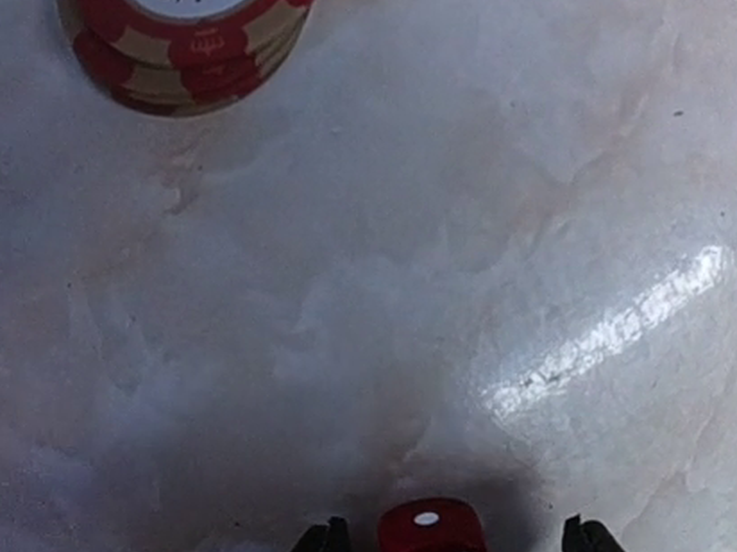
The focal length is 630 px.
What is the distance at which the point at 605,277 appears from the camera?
0.101 meters

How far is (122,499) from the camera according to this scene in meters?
0.098

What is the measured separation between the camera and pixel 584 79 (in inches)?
3.82

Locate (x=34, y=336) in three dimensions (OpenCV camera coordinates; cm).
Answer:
(-5.5, 1.1, 9.5)

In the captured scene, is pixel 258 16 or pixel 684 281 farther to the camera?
pixel 684 281

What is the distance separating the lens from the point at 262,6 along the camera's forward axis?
0.080 meters

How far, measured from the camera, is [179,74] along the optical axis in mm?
82

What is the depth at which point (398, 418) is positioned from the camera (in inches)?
3.95

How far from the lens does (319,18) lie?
9.3cm

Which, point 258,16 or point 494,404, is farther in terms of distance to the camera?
point 494,404

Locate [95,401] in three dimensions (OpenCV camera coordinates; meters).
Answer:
(-0.045, 0.021, 0.097)

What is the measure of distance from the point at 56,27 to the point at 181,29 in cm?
2.9

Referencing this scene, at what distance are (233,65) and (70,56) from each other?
32 mm

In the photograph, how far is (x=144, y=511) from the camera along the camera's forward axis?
9.9cm

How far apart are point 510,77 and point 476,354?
0.148 feet

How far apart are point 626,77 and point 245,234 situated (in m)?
0.068

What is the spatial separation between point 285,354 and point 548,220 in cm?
4.7

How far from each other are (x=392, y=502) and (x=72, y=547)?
5.8 centimetres

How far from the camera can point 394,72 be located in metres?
0.095

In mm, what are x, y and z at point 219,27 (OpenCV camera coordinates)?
(-21, -33, 80)
